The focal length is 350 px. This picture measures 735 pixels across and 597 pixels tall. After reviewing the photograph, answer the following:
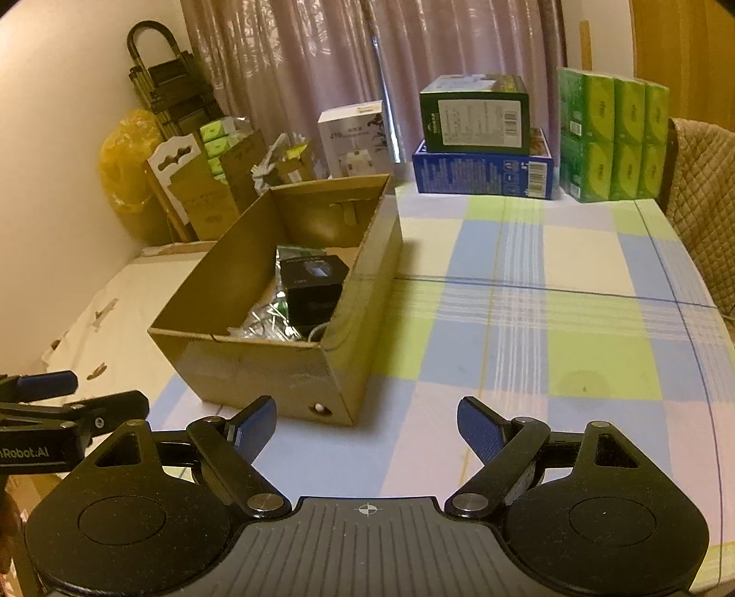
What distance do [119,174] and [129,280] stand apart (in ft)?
1.620

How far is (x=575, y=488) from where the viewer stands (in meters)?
0.053

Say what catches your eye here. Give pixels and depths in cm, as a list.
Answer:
- open cardboard box (256, 364): 29.9 cm
- black carton (314, 287): 34.7 cm

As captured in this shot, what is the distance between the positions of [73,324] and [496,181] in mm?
1755

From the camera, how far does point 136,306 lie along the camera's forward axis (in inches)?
45.27

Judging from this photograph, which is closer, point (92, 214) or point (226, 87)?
point (92, 214)

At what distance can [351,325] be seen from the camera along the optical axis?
32.3 cm

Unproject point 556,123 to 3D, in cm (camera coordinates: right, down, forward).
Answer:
(84.7, -80.6, 126.5)

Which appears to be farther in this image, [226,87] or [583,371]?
[226,87]

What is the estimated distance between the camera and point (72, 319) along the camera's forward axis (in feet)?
3.909

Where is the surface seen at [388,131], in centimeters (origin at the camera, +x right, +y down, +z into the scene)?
(4.5, -36.2, 69.1)

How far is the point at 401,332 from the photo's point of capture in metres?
0.435

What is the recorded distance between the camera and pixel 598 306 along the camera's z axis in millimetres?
396

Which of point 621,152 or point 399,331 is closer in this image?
point 399,331

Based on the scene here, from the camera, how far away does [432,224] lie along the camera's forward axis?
609mm

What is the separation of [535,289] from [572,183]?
32.4 centimetres

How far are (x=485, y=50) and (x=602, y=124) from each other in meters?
1.046

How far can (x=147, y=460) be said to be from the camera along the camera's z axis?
0.198ft
